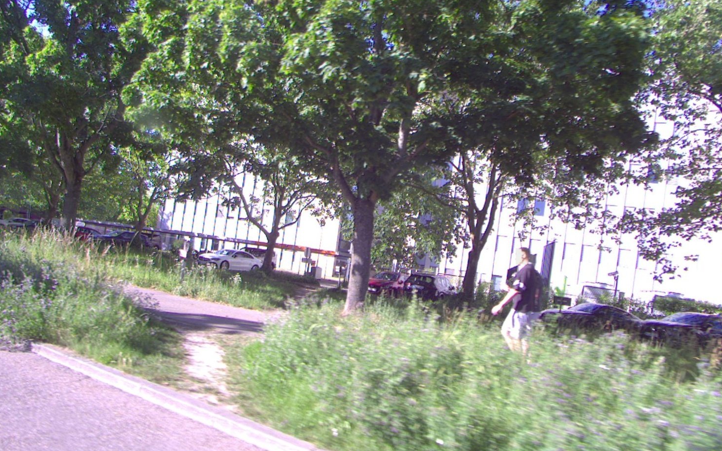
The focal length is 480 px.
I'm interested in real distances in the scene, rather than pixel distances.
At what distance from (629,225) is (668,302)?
10.5m

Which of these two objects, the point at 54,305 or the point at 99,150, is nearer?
the point at 54,305

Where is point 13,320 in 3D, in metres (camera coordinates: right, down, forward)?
(-4.25, 1.12, 5.86)

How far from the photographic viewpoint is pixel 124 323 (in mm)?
6050

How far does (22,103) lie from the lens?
12284 millimetres

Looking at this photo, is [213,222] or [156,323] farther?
[213,222]

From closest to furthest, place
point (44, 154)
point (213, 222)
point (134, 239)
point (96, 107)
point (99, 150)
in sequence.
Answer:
point (96, 107) < point (99, 150) < point (44, 154) < point (134, 239) < point (213, 222)

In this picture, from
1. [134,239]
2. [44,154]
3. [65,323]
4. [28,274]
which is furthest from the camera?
[134,239]

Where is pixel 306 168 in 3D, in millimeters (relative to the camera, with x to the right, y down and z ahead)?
(-1399, -1401, 12589)

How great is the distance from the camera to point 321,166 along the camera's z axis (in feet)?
41.6

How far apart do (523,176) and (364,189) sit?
206 inches

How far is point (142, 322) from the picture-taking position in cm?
687

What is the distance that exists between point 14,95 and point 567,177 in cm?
1463

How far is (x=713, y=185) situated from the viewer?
51.4 feet

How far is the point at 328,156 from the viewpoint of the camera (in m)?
11.8

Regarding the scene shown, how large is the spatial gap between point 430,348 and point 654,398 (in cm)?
220

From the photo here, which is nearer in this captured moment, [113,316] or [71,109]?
[113,316]

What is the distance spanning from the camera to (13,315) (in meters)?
5.51

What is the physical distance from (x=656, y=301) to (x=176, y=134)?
2639 cm

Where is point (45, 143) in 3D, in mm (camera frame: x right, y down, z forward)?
(-10874, -2717, 17022)

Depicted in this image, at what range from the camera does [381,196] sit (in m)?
11.1

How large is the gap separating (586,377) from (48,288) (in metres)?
6.80

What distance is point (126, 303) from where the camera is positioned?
7196mm
